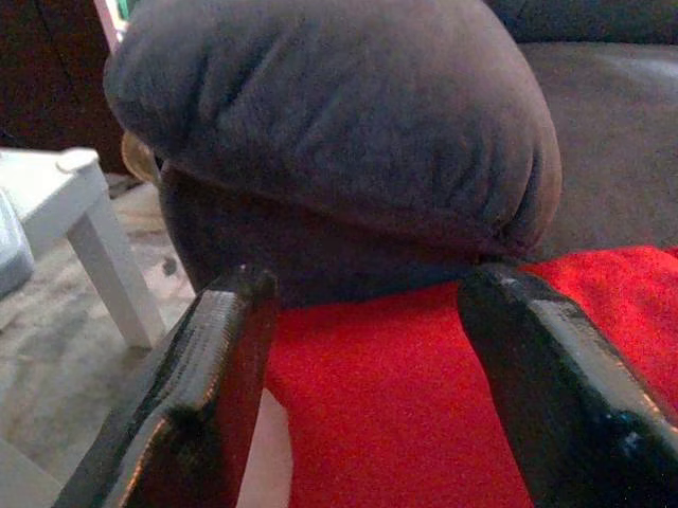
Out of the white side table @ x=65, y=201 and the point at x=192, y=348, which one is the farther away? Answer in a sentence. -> From the camera's viewpoint, the farther of the white side table @ x=65, y=201 and the point at x=192, y=348 is the white side table @ x=65, y=201.
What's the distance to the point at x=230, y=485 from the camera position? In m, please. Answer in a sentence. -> Along the camera's viewing axis, the point at x=230, y=485 is 0.069 m out.
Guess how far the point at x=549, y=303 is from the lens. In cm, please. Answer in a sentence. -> Seen from the camera, the point at x=549, y=303 lies at a depth of 7.4 cm.
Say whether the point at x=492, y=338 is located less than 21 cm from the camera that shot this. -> Yep
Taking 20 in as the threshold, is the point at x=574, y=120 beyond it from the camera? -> Nope
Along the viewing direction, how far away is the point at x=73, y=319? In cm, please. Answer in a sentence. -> The range from the camera to the point at x=73, y=319 is 78.1 cm.
